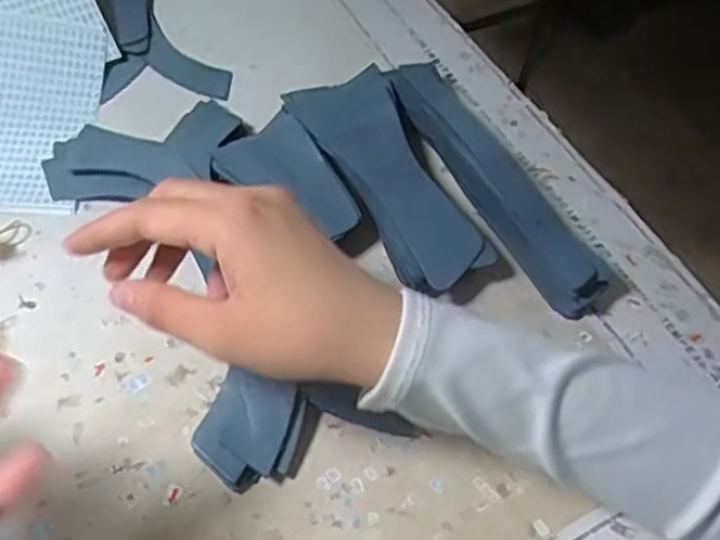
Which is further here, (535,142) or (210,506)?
(535,142)

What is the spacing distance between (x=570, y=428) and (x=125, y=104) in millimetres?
364

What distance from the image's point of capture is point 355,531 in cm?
35.0

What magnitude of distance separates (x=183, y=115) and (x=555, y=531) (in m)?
0.335

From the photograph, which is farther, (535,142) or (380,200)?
(535,142)

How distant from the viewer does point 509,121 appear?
0.509 metres

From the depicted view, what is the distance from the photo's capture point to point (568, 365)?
292 mm

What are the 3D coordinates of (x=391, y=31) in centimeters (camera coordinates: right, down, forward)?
(2.4, -17.6, 56.5)

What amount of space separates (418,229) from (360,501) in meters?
0.149

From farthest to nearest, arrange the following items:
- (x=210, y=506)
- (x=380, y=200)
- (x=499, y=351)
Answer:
(x=380, y=200) > (x=210, y=506) > (x=499, y=351)

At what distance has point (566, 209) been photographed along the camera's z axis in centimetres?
46.9

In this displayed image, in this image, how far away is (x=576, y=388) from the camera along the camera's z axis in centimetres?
28.9

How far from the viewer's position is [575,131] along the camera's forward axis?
170.3cm

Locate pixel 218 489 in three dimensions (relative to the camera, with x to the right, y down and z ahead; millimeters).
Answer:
(-66, 102, 355)

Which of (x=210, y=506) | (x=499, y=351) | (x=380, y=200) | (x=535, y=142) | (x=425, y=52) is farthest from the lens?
(x=425, y=52)

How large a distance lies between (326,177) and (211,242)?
0.165 metres

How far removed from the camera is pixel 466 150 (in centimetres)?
45.7

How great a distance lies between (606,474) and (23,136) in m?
0.399

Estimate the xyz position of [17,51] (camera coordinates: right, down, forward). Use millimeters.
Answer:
(-228, -145, 509)

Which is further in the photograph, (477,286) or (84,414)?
(477,286)

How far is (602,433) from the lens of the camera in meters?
0.289

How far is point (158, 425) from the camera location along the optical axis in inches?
14.77

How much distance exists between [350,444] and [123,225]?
0.156 metres
